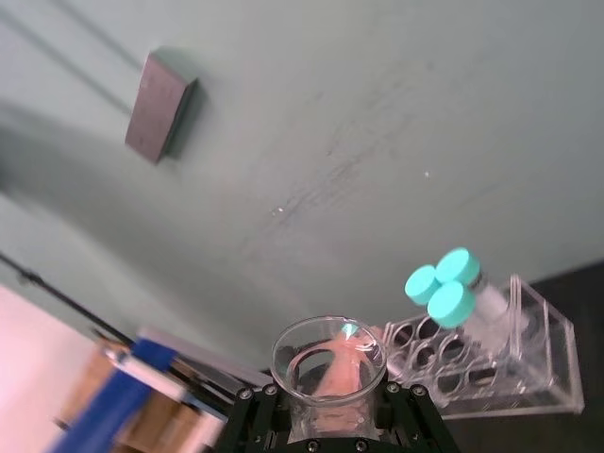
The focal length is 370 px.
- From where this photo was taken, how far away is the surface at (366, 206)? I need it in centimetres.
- 76.0 cm
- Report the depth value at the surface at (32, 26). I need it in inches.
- 31.2 in
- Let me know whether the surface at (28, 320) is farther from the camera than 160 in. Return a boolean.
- false
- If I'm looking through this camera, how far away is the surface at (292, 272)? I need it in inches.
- 39.9 in
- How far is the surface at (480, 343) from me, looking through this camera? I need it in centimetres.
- 27.5 cm
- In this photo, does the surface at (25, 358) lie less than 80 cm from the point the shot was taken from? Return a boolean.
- false
